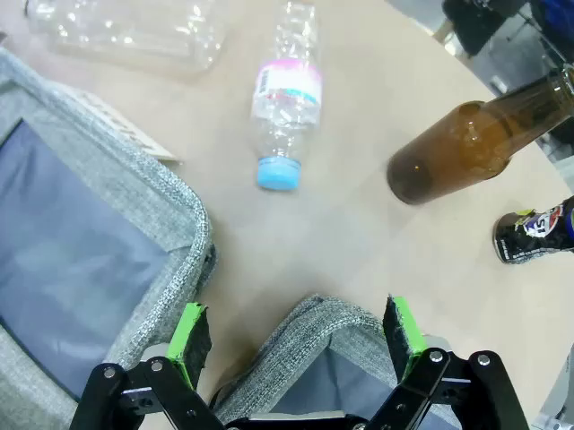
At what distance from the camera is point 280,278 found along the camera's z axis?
26.3 cm

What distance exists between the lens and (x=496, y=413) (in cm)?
6.4

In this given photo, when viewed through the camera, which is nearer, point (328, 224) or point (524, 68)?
point (328, 224)

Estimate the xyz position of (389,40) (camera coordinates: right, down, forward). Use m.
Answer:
(0.113, -0.201, 0.310)

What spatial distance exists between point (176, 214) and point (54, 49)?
251mm

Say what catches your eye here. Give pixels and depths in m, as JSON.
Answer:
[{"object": "black can", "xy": [535, 235], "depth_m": 0.244}, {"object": "upright brown bottle", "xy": [466, 144], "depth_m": 0.186}]

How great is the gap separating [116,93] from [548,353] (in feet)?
1.895

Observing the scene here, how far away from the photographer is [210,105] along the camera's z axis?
27.2 centimetres

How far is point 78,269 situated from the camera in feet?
0.769

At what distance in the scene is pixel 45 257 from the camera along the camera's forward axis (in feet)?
0.750

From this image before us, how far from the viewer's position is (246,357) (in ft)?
0.819

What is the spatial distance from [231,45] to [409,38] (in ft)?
0.660

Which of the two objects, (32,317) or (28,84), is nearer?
(28,84)

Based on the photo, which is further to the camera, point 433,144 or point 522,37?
point 522,37

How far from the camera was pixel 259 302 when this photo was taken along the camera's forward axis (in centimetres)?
25.8

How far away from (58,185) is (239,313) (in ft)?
0.641

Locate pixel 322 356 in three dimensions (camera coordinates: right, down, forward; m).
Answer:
(0.028, 0.110, 0.249)

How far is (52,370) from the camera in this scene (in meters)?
0.212
